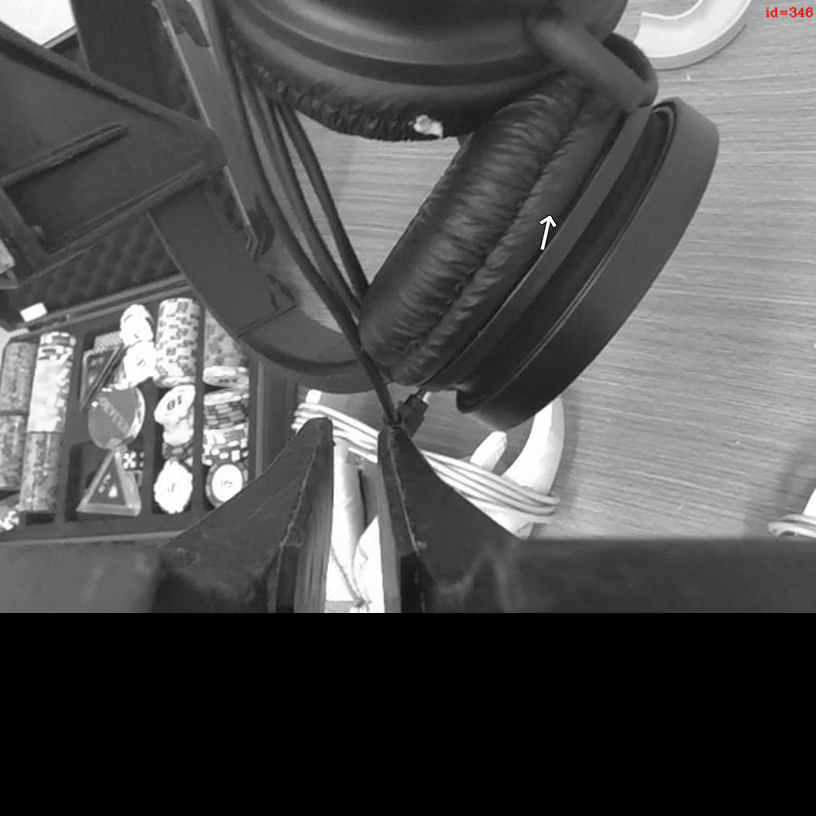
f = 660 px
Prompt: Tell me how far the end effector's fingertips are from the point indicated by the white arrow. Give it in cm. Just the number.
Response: 8

